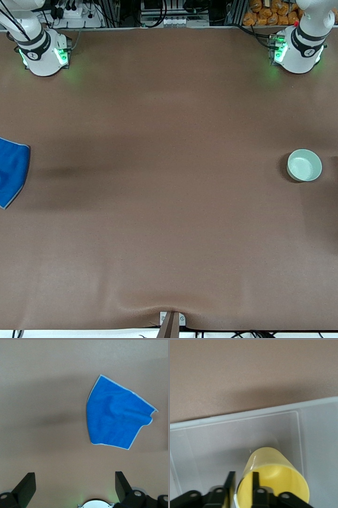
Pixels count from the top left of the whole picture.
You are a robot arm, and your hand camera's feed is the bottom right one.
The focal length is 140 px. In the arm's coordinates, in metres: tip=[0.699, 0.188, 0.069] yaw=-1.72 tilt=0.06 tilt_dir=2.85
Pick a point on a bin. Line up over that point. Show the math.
Bin: at (325, 432)
Where the gripper would land: (243, 483)
Error right in the image ~ 0.126 m
Error up in the image ~ 0.048 m
Image right, in the arm's axes = (cos(yaw), sin(yaw)) = (cos(-1.72), sin(-1.72)) = (-0.149, -0.989)
Image up, in the arm's axes = (-sin(yaw), cos(yaw)) = (0.989, -0.149)
Move = error right * image right + error up * image up = 0.126 * (-0.149, -0.989) + 0.048 * (0.989, -0.149) = (0.029, -0.132) m
Target = tip + move = (0.699, 0.188) + (0.029, -0.132) = (0.728, 0.056) m
Length of the move = sqrt(0.029**2 + (-0.132)**2) = 0.135 m
Lined up to begin with (within 0.02 m)? 0.135 >= 0.02, so no
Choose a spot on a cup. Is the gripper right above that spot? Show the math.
Cup: at (275, 477)
Where the gripper would land: (243, 483)
Error right in the image ~ 0.047 m
Error up in the image ~ -0.020 m (measured in the arm's xy plane; from this camera angle, the point appears above the landing spot)
Image right, in the arm's axes = (cos(yaw), sin(yaw)) = (cos(-1.72), sin(-1.72)) = (-0.149, -0.989)
Image up, in the arm's axes = (-sin(yaw), cos(yaw)) = (0.989, -0.149)
Move = error right * image right + error up * image up = 0.047 * (-0.149, -0.989) + (-0.020) * (0.989, -0.149) = (-0.027, -0.044) m
Target = tip + move = (0.699, 0.188) + (-0.027, -0.044) = (0.672, 0.144) m
Length of the move = sqrt((-0.027)**2 + (-0.044)**2) = 0.052 m
Lined up (within 0.02 m)? 0.052 >= 0.02, so no
